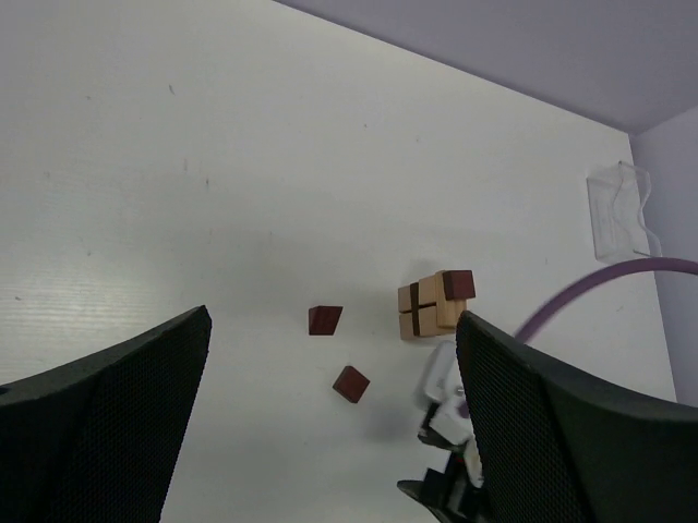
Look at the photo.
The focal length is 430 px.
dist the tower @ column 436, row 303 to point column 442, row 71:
39.2 centimetres
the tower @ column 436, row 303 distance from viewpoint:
45.5 centimetres
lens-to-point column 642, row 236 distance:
77.6 centimetres
